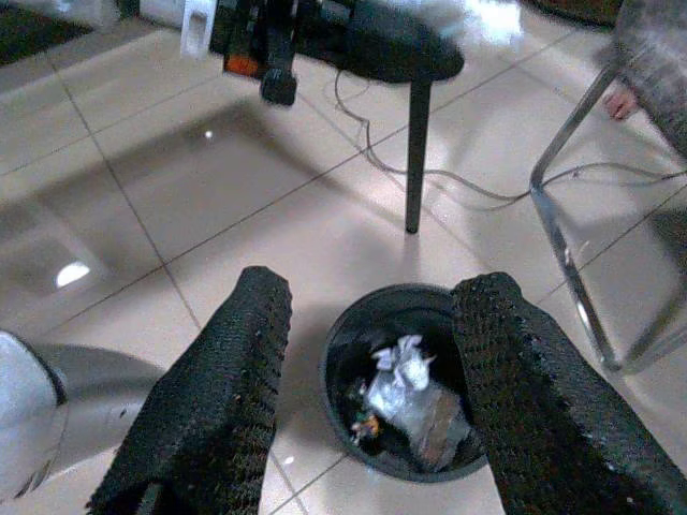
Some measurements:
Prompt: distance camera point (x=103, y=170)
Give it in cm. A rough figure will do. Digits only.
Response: 110

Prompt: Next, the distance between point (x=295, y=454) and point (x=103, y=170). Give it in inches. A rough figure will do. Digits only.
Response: 34

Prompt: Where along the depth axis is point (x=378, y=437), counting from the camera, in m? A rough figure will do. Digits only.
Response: 0.67

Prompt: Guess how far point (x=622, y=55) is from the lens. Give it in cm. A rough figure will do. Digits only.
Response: 60

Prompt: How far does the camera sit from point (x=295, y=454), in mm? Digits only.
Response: 712

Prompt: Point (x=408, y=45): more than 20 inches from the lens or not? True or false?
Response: false

